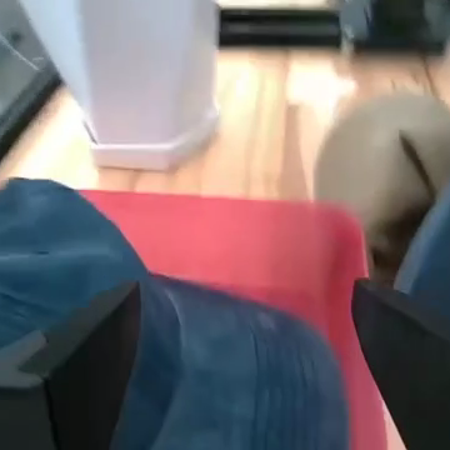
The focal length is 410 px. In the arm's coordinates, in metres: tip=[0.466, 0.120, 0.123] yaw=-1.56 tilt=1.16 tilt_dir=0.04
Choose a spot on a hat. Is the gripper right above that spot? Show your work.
Hat: at (235, 386)
Going straight down, the gripper lands at: (252, 406)
Error right in the image ≈ -0.006 m
Error up in the image ≈ 0.007 m
Image right, in the arm's axes = (cos(yaw), sin(yaw)) = (cos(-1.56), sin(-1.56)) = (0.011, -1.000)
Image up, in the arm's axes = (-sin(yaw), cos(yaw)) = (1.000, 0.011)
Move = error right × image right + error up × image up = -0.006 × (0.011, -1.000) + 0.007 × (1.000, 0.011) = (0.007, 0.006) m
Goal = tip + move = (0.466, 0.120) + (0.007, 0.006) = (0.473, 0.126) m
Distance to move = √(0.007² + 0.006²) = 0.009 m
Lined up (within 0.02 m)? 0.009 < 0.02, so yes
